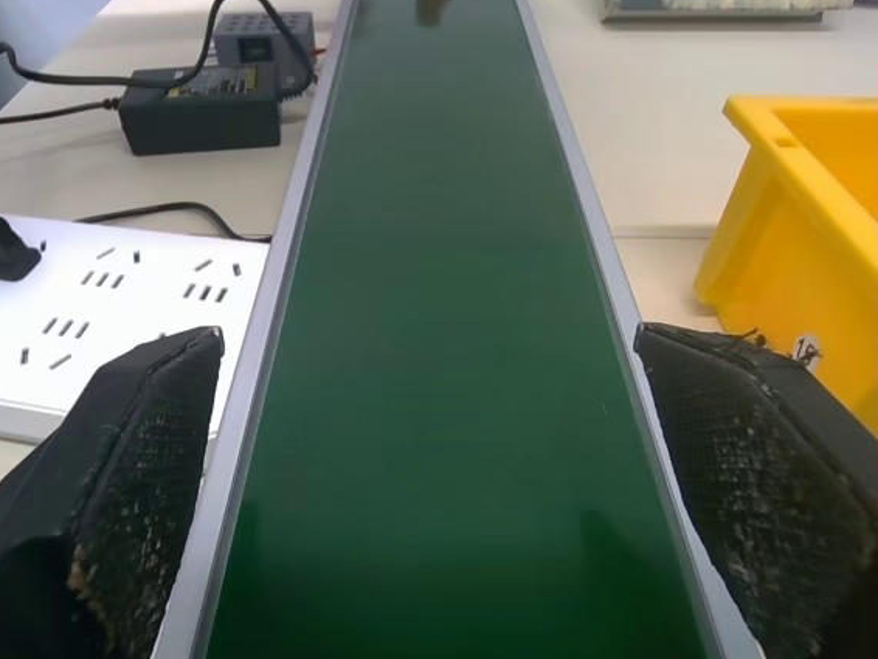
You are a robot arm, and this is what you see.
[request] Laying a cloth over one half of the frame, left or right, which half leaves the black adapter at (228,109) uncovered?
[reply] right
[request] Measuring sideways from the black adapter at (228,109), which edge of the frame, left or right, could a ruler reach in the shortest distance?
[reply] left
